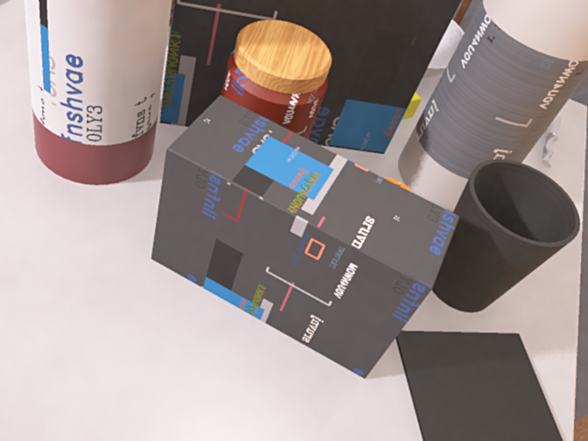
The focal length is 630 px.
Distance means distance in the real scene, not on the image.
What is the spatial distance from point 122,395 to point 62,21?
0.215m

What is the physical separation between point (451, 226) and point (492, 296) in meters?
0.105

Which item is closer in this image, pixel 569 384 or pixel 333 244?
pixel 333 244

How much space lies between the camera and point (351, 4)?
437 millimetres

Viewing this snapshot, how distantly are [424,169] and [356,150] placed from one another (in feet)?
0.213

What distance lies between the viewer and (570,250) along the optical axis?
1.742 ft

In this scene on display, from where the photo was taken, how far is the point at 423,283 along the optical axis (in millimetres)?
326

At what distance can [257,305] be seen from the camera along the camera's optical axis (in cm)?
39.8

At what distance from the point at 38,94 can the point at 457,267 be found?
11.85 inches

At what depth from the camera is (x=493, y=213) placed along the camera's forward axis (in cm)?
45.9

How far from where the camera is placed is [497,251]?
39.7 centimetres

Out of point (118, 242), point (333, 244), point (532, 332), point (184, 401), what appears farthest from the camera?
point (532, 332)

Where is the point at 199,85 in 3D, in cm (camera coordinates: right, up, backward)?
(-7.2, 10.4, -47.9)

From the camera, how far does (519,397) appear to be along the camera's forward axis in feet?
1.372

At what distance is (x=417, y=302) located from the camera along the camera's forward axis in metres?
0.336

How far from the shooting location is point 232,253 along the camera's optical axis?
1.232 ft

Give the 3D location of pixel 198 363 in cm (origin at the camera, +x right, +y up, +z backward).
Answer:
(-5.8, -8.7, -37.7)

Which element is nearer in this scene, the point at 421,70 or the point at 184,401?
the point at 184,401

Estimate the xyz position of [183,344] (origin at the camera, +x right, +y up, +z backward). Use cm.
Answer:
(-6.8, -7.6, -38.3)

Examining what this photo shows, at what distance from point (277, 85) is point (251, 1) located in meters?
0.077

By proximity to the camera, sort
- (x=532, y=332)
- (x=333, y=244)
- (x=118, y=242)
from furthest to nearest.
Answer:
(x=532, y=332) > (x=118, y=242) > (x=333, y=244)

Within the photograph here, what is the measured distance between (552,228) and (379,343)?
0.495ft
